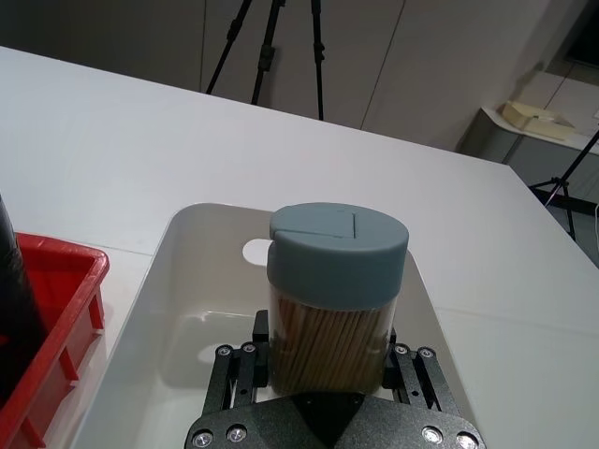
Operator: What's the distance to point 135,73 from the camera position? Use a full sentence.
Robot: Point 135,73 appears at a camera distance of 245.4 centimetres.
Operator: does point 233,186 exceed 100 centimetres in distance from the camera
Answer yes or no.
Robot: no
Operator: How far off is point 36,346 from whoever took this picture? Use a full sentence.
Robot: Seen from the camera, point 36,346 lies at a depth of 23.5 centimetres.
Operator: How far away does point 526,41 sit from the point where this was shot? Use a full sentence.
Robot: The z-distance from the camera to point 526,41 is 220.1 centimetres.
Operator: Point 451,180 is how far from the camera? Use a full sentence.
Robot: The camera is separated from point 451,180 by 80.3 centimetres.
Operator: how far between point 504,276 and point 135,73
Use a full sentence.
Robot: A straight line from point 504,276 to point 135,73 would be 261.1 centimetres long.
